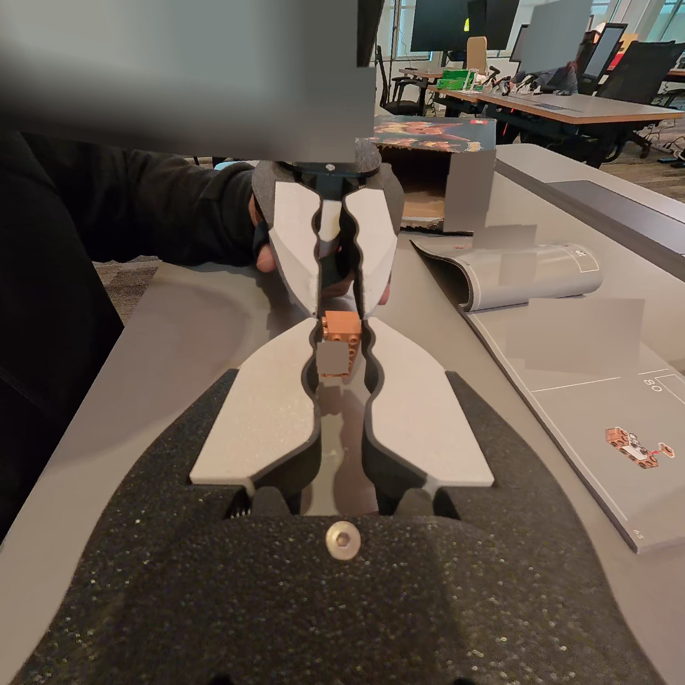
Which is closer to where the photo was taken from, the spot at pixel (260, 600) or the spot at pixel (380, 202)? The spot at pixel (260, 600) is the nearer one.
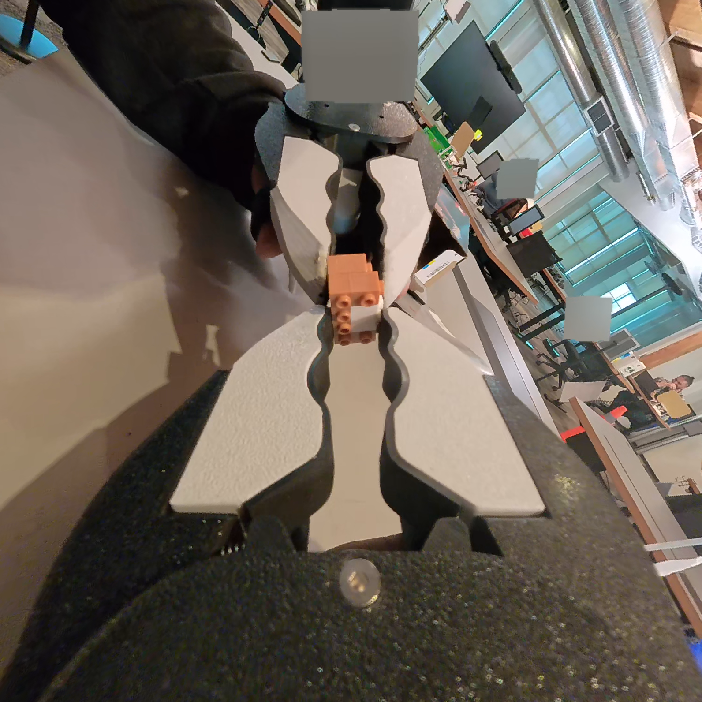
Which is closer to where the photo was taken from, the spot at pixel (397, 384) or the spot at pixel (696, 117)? The spot at pixel (397, 384) is the nearer one.
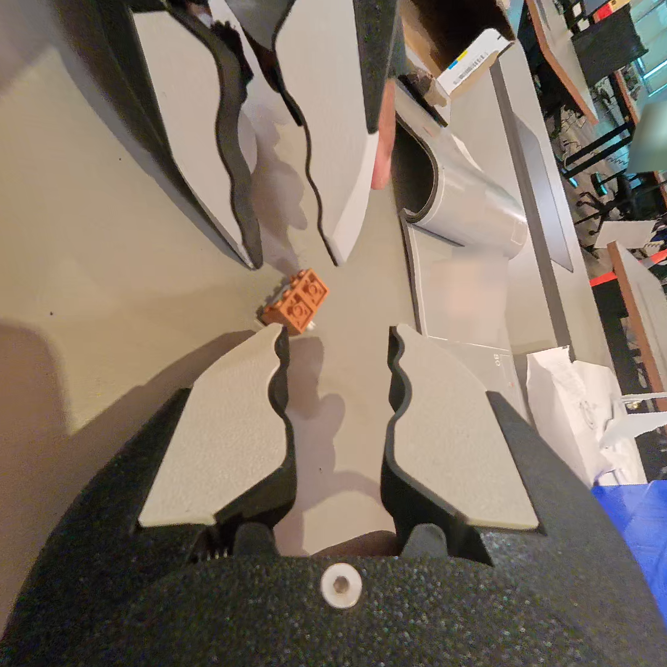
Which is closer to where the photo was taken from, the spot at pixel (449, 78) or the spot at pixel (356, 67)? The spot at pixel (356, 67) is the nearer one.
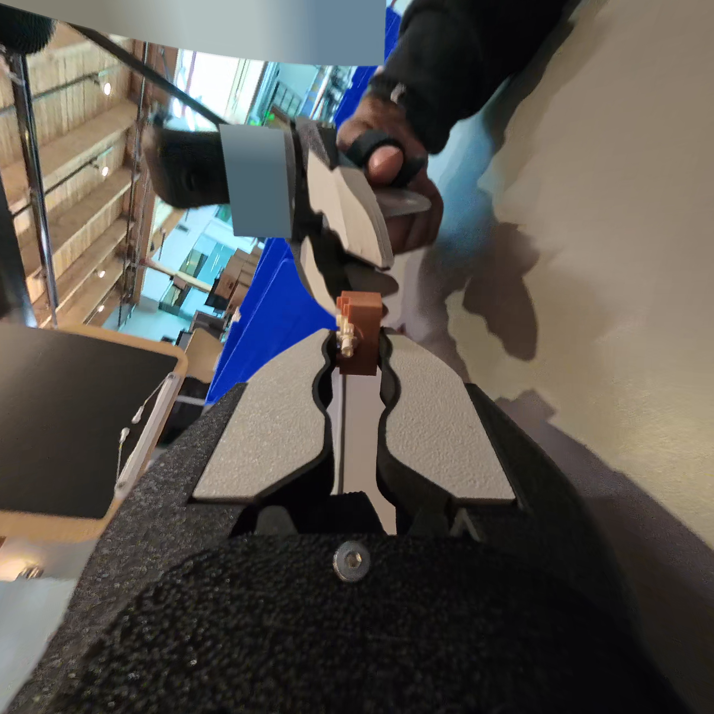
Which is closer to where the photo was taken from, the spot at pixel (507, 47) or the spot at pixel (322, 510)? The spot at pixel (322, 510) is the nearer one.
